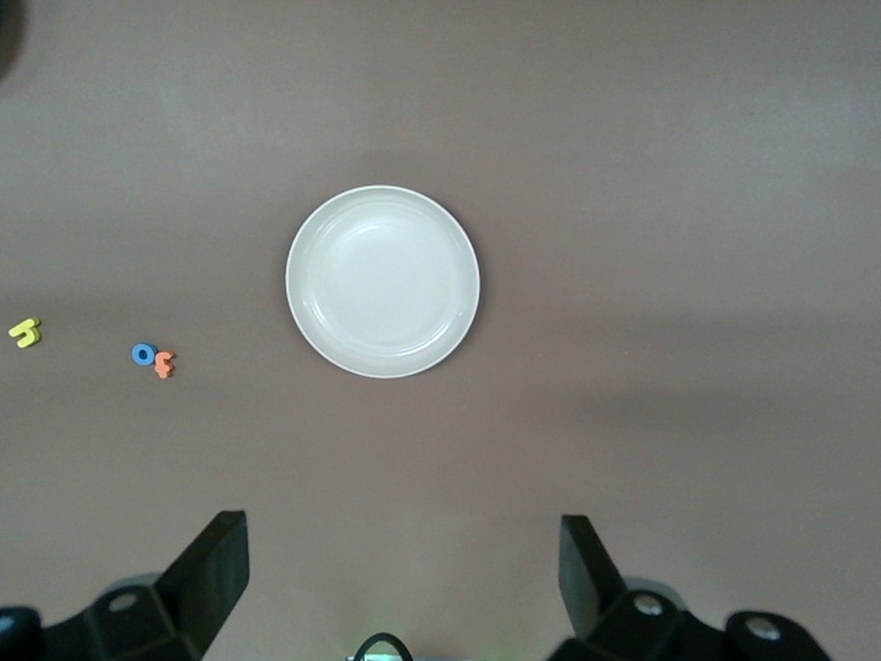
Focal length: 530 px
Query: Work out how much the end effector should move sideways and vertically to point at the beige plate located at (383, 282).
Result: 4.9cm to the left, then 6.5cm up
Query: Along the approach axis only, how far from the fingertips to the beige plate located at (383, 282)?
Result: about 41.2cm
